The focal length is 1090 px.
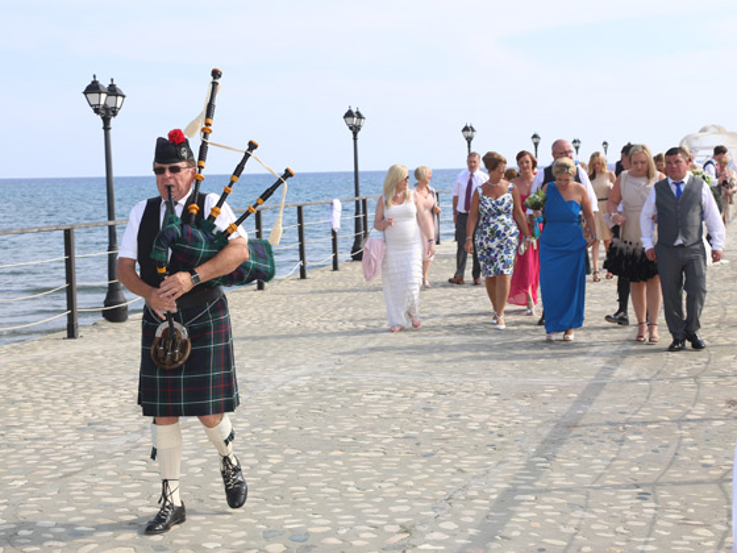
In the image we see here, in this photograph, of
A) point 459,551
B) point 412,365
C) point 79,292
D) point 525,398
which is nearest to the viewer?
point 459,551

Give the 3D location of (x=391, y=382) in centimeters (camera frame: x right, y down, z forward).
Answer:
(17, 80, 823)

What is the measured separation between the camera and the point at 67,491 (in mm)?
5402

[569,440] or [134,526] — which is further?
[569,440]

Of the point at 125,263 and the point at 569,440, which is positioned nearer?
the point at 125,263

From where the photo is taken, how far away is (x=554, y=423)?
266 inches

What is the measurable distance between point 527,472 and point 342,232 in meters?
49.8

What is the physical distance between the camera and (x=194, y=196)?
479cm

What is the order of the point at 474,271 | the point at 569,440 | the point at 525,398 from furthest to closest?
the point at 474,271, the point at 525,398, the point at 569,440

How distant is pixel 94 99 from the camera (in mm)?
14114

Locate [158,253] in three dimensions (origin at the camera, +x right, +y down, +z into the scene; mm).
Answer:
(-901, -99, 4657)

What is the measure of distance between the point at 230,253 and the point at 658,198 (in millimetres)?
5523

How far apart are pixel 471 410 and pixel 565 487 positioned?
6.27 feet

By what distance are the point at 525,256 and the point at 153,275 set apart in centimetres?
779

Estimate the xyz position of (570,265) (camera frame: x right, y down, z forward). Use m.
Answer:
(1.89, -0.10, 10.15)

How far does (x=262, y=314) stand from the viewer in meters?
13.0

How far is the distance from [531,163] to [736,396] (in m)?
5.73

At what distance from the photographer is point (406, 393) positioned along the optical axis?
7821 mm

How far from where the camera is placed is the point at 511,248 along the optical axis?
1133 cm

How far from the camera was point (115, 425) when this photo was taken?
6.96 meters

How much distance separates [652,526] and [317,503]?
1520 mm

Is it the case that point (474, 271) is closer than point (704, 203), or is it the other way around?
point (704, 203)

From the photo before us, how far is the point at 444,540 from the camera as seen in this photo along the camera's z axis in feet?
14.9
